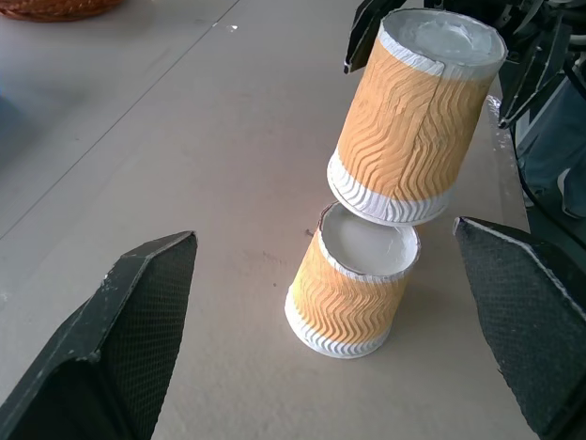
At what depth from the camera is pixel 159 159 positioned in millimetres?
322

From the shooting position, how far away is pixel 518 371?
74mm

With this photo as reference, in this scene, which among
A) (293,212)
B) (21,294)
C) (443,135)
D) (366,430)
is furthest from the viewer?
(293,212)

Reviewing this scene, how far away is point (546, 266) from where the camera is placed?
2.67 inches

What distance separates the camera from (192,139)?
1.120 feet

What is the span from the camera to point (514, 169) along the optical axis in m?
0.35

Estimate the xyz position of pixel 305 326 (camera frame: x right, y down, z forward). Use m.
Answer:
(0.008, 0.064, 0.221)

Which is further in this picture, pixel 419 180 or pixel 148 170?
pixel 148 170

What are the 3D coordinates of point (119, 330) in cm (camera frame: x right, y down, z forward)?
(-2.9, 1.8, 6.1)

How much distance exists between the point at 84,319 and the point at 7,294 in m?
0.23

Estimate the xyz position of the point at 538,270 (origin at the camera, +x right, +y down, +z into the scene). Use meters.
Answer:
(0.046, 0.009, 0.069)

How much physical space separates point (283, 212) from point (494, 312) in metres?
0.22

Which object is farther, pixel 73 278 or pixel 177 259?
pixel 73 278

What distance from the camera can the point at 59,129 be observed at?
1.095ft

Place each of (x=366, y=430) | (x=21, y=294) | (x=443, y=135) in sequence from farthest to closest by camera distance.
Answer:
(x=21, y=294) > (x=366, y=430) > (x=443, y=135)

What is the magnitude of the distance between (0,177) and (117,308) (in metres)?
0.31

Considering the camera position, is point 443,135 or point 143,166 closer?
point 443,135

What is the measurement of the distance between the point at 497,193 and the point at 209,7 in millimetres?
442

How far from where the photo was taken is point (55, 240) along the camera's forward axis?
0.859 feet

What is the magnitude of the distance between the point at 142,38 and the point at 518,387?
50.5 cm

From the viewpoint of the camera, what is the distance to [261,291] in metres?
0.25

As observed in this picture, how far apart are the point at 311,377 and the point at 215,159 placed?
7.86 inches

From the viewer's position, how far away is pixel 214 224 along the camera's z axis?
0.28 m
